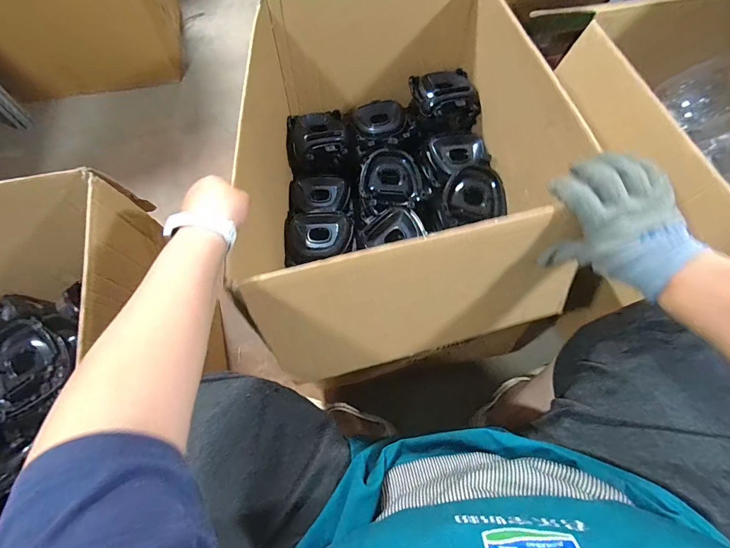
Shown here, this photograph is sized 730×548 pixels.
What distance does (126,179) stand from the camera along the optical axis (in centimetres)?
106.4

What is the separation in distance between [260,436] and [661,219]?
1.620 ft

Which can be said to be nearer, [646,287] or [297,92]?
[646,287]

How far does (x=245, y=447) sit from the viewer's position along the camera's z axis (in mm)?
425

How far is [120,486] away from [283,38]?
0.772m

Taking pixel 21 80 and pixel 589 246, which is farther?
pixel 21 80

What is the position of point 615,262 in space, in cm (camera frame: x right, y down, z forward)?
(26.8, -1.2, 40.2)

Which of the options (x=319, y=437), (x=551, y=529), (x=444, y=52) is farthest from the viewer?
(x=444, y=52)

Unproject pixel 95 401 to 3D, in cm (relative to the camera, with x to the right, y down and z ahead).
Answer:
(-18.7, 8.8, 25.4)

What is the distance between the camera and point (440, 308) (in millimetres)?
503

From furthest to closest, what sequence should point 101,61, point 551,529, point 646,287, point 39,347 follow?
point 101,61 > point 39,347 > point 646,287 > point 551,529

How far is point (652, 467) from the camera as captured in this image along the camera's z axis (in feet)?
1.313

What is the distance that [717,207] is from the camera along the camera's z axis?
49.7 centimetres

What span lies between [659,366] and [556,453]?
0.506 ft

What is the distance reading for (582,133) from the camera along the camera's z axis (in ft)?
1.514

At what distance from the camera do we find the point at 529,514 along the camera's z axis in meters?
0.290

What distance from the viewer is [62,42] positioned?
103.3cm

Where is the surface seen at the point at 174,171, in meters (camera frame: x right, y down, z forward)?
(-0.545, -0.294, 1.036)

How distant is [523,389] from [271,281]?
544 millimetres

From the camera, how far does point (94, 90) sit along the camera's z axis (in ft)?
3.966

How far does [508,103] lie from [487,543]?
66.4 cm

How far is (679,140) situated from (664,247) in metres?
0.263

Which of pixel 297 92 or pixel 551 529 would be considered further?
pixel 297 92
